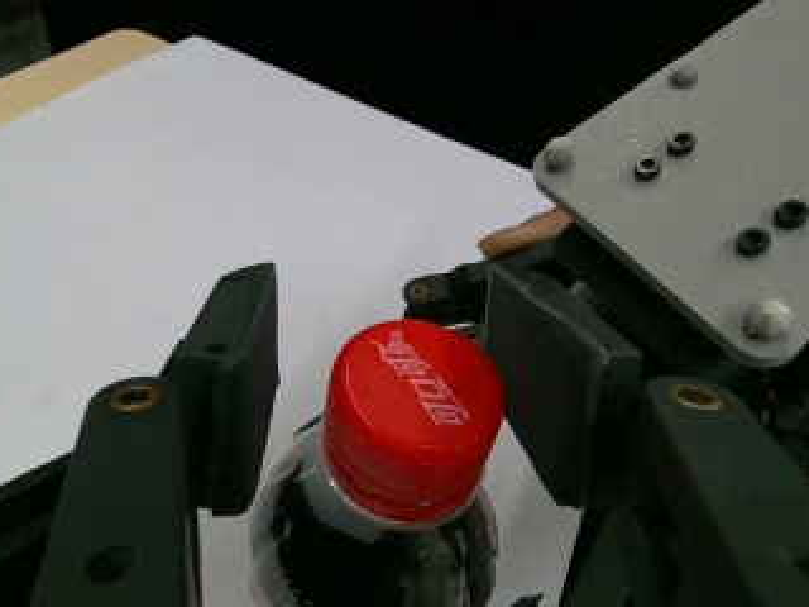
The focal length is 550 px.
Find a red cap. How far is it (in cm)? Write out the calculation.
Pixel: (413, 416)
Edge pixels: (329, 394), (490, 448)
Span in pixels = √((490 − 329)² + (448 − 394)²) = 170 px
Actual span ≈ 2.7 cm
Depth = focal length × actual span / span in pixels = 550 × 2.7 / 170 = 8.7 cm
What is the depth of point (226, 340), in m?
0.085
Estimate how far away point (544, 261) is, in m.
0.162
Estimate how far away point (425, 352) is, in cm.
9.7
